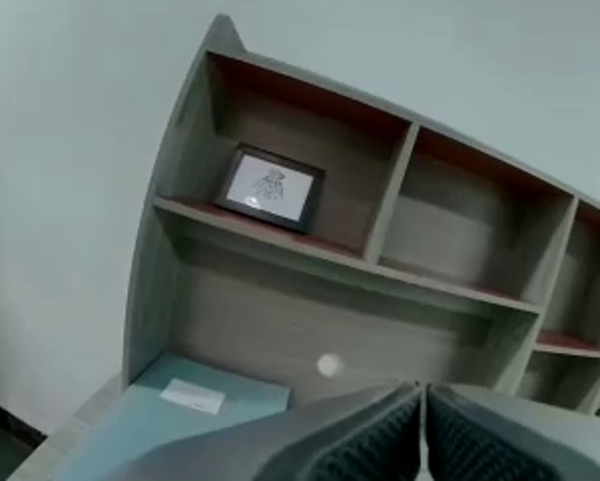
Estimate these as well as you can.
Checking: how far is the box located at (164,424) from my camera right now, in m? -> The depth is 0.398m.
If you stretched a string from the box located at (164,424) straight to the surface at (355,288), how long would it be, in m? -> Roughly 0.361m.
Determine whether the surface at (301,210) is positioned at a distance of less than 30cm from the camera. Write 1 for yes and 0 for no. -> 0
